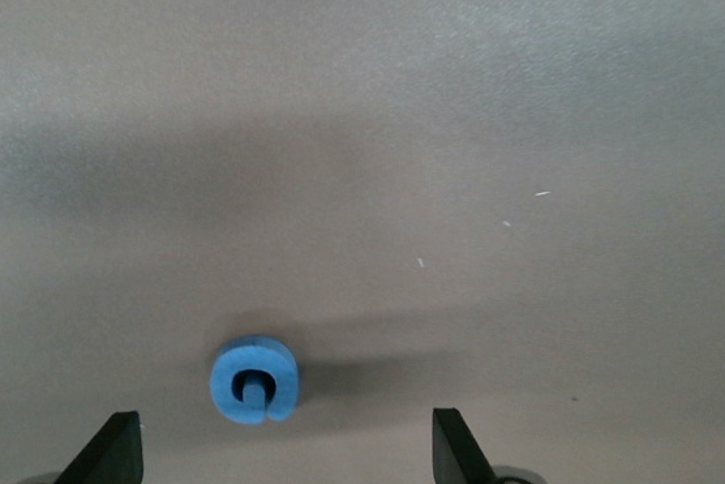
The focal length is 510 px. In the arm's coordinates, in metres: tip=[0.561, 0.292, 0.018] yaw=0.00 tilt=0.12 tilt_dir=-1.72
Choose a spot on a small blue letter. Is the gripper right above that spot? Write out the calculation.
Small blue letter: pixel (253, 378)
Where the gripper would land: (289, 391)
Gap right in the image ≈ -0.014 m
Gap up in the image ≈ 0.003 m
Image right, in the arm's axes = (cos(yaw), sin(yaw)) = (cos(0.00), sin(0.00)) = (1.000, 0.000)
Image up, in the arm's axes = (-sin(yaw), cos(yaw)) = (0.000, 1.000)
Move = gap right × image right + gap up × image up = -0.014 × (1.000, 0.000) + 0.003 × (0.000, 1.000) = (-0.014, 0.003) m
New position = tip + move = (0.561, 0.292) + (-0.014, 0.003) = (0.547, 0.295) m
Length of the move = √((-0.014)² + 0.003²) = 0.014 m
Lined up (within 0.02 m)? 0.014 < 0.02, so yes
